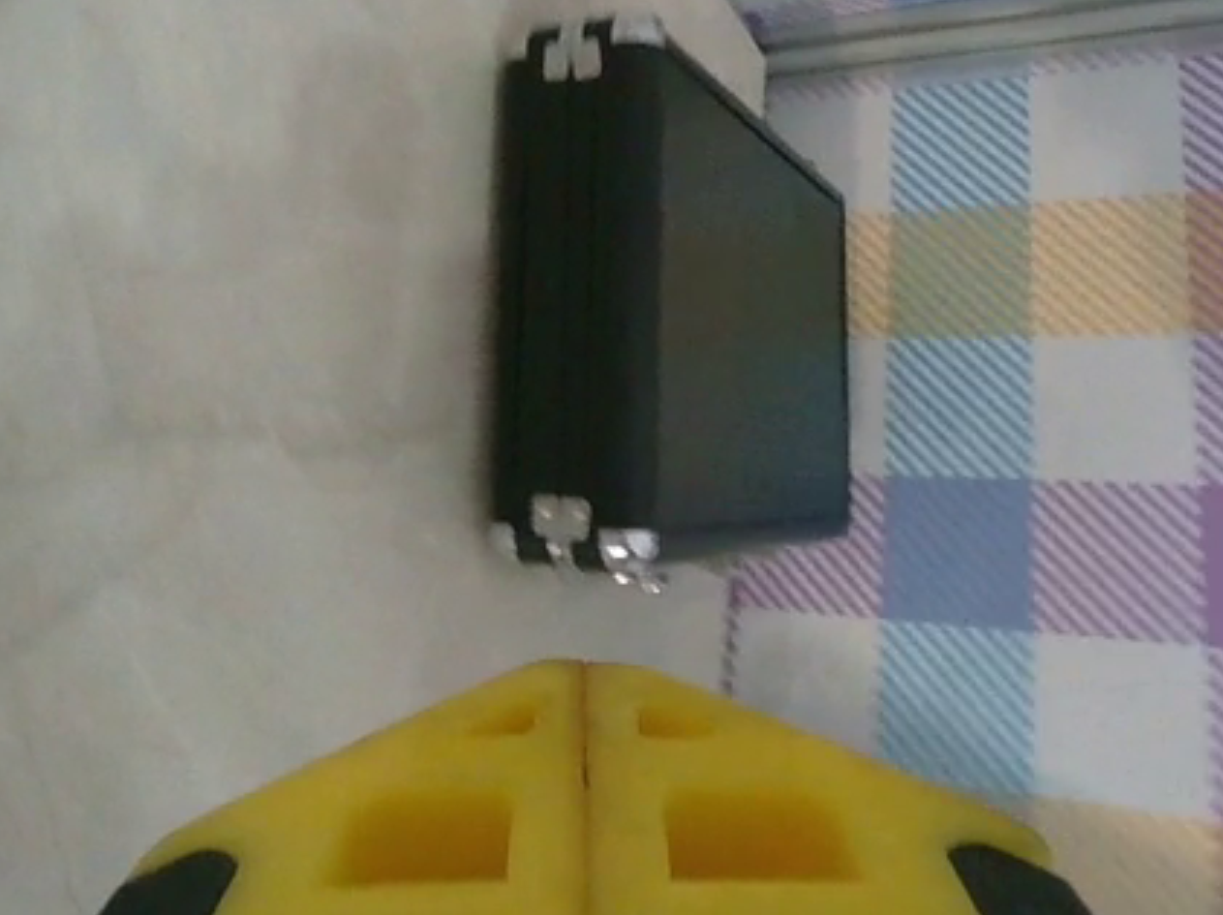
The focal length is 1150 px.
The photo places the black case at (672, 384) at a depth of 16.5 inches.
